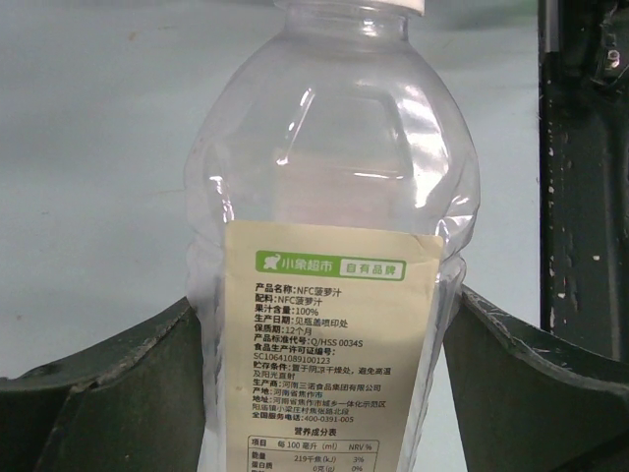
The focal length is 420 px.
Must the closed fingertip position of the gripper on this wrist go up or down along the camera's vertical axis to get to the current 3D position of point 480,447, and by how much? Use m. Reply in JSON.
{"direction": "down", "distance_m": 0.034}

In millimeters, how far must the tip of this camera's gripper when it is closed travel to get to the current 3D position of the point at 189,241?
268

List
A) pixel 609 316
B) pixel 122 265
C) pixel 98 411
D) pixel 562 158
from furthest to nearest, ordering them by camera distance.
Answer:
pixel 122 265 > pixel 562 158 > pixel 609 316 > pixel 98 411

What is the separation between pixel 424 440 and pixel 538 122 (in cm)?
26.6

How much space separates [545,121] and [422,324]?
1.010 ft

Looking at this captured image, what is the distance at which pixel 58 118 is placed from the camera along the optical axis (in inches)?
18.92

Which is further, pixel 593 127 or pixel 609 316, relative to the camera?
pixel 593 127

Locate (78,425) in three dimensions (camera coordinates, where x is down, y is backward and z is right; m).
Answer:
(0.028, -0.065, -0.035)

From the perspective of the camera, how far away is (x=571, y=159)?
0.32 m

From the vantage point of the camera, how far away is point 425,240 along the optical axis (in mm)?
98

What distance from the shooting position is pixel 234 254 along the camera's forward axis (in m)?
0.10

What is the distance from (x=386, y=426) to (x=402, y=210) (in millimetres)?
62

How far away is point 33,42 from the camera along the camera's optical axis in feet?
1.75

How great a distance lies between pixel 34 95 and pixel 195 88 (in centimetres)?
20.5

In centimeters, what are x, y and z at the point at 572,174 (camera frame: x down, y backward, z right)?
(-4.8, -31.6, 20.2)

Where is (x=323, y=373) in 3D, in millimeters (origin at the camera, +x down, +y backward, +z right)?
(36, -110, 3)

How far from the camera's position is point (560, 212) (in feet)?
1.02

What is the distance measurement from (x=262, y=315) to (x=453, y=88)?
334 mm

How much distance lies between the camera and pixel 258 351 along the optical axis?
10.8cm

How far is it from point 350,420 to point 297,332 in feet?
0.10

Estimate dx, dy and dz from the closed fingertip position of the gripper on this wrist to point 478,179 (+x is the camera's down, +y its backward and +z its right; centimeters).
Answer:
(-6.4, -18.8, 12.7)

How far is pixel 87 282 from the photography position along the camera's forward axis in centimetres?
40.2

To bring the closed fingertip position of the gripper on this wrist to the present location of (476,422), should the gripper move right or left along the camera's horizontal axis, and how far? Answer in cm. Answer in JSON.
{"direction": "right", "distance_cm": 3.3}

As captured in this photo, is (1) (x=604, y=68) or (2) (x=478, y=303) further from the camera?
(1) (x=604, y=68)

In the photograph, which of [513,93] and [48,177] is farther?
[48,177]

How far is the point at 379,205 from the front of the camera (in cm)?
10.0

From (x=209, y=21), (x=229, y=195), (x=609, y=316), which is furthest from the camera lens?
(x=209, y=21)
